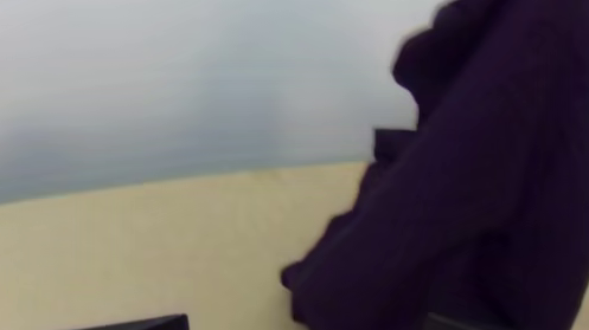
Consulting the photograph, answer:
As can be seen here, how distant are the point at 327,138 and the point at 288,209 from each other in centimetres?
27.8

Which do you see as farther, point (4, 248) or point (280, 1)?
point (280, 1)

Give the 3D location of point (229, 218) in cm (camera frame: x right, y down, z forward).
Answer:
(-8.3, 6.7, 51.2)

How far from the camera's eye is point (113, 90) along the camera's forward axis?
567 millimetres

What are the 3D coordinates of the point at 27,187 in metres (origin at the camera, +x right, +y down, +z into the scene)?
(-0.447, 0.022, 0.581)

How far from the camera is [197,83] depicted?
62.2cm

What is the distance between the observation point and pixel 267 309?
1.339 feet

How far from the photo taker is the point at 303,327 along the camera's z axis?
39.7cm

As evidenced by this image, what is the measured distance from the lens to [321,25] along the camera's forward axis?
645mm

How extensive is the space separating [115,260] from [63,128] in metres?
0.27

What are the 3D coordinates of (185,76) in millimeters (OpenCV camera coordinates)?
(-167, -140, 606)

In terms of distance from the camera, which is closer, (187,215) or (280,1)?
(187,215)

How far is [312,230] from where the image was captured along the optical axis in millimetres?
524

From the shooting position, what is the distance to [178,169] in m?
0.70

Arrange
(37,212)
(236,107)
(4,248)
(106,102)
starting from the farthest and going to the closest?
1. (236,107)
2. (106,102)
3. (37,212)
4. (4,248)

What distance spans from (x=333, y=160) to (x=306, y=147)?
0.08 meters

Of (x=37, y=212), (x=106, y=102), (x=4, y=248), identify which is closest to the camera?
(x=4, y=248)

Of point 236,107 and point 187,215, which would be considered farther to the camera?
point 236,107

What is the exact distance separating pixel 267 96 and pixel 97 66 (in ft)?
0.93

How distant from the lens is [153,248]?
447mm

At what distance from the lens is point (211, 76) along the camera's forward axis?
0.62 m

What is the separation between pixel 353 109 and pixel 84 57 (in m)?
0.49

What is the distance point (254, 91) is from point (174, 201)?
0.24m
